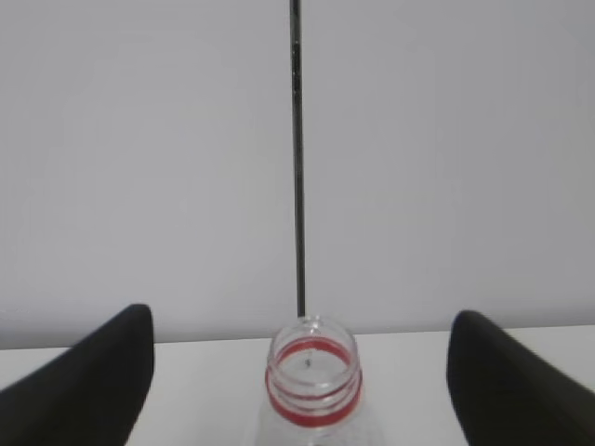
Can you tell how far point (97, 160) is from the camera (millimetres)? 397 millimetres
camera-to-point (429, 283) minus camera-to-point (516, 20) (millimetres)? 117 millimetres
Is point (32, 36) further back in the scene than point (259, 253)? no
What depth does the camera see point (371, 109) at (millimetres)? 378 millimetres
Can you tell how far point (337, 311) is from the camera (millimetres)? 477 millimetres
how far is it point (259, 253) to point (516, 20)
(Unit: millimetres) 291 millimetres
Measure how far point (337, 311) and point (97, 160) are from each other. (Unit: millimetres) 274 millimetres
